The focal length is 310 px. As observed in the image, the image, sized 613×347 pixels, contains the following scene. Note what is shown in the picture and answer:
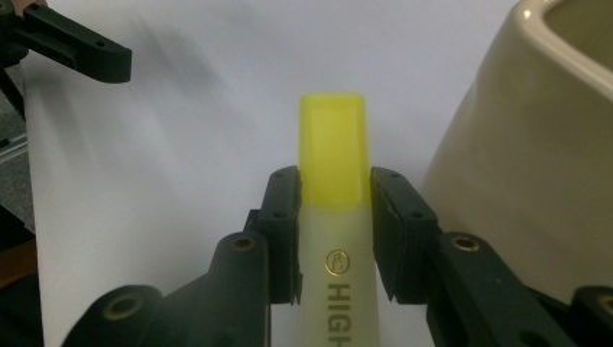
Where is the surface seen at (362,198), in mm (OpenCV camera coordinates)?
(15, 7, 83)

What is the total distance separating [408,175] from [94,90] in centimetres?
23.3

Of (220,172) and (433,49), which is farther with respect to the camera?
(433,49)

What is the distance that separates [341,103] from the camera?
91 mm

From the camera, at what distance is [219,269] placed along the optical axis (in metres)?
0.060

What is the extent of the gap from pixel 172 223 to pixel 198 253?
2.5 centimetres

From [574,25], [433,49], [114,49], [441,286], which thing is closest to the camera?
[441,286]

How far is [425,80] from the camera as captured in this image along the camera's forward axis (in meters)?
0.214

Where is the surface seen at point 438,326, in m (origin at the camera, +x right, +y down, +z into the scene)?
(0.029, 0.032, 0.067)

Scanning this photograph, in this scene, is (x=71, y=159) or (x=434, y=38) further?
(x=434, y=38)

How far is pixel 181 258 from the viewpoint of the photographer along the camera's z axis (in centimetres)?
16.4

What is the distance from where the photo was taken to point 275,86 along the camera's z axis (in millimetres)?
222

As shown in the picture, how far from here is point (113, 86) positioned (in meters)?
0.236

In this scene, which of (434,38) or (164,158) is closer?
(164,158)

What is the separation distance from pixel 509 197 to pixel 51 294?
0.694 ft

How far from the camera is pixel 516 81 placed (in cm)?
8.2

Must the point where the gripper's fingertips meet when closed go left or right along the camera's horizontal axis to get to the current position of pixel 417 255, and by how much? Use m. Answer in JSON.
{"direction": "right", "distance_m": 0.017}

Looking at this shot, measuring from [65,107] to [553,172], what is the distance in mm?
285

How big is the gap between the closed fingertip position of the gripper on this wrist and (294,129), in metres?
0.097

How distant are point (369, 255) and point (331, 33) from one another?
213 millimetres

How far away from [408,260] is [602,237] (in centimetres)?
5.1

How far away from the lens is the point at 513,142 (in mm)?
90

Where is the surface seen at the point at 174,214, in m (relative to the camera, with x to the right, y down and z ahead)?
(-0.074, 0.023, 0.177)

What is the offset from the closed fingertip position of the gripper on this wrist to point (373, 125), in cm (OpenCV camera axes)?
(3.4, -3.9, 8.6)

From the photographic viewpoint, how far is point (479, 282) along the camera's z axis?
56 millimetres

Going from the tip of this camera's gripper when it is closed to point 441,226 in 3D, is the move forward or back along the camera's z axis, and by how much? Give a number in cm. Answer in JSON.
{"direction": "forward", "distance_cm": 2.8}

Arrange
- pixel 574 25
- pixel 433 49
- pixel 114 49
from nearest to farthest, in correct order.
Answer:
pixel 574 25
pixel 114 49
pixel 433 49
